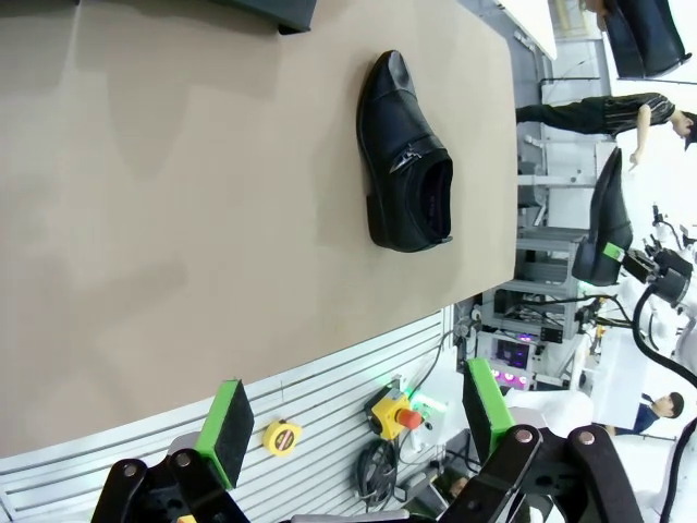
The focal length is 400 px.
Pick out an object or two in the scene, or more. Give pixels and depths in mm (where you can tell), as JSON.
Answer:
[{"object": "stand", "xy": [278, 10]}, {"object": "tan tabletop", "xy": [163, 219], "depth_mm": 329}]

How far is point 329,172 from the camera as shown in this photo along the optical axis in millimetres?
465

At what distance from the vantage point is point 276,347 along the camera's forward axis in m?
0.437

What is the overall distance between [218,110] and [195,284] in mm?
171

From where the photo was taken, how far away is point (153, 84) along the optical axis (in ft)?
0.982

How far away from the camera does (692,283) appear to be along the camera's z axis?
529 millimetres

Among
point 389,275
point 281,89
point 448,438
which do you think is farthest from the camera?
point 448,438

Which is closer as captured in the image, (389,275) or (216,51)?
(216,51)

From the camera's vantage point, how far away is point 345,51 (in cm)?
45.6

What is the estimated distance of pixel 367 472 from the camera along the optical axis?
2.492 ft

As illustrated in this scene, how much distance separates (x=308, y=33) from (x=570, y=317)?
2.262 metres

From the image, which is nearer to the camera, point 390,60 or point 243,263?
point 243,263

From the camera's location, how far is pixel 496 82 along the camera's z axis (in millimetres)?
762

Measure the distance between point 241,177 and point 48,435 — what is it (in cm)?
31.5

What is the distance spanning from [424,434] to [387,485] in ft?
0.494

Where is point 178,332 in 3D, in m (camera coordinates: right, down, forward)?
(-0.164, 0.062, 0.350)

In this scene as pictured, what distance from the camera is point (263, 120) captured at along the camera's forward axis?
389mm

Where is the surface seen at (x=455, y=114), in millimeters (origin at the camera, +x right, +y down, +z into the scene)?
(187, -273, 655)
